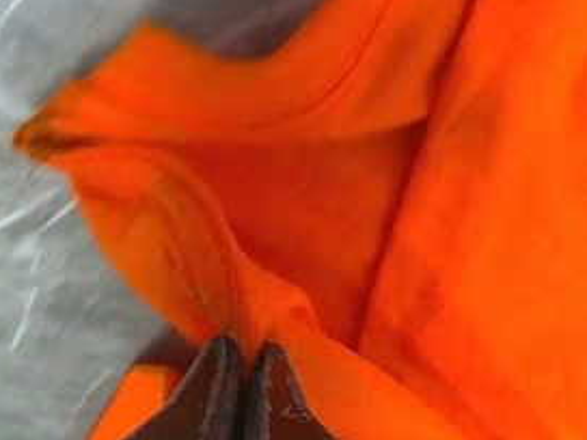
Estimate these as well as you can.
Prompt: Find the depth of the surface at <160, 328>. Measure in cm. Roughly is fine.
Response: 22 cm

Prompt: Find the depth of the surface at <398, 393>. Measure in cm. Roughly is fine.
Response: 20 cm

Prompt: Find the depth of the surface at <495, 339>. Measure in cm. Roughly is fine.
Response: 23 cm

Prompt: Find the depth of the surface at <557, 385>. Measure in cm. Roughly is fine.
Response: 24 cm

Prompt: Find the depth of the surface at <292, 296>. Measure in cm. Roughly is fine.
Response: 18 cm

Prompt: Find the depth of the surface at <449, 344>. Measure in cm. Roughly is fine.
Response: 23 cm

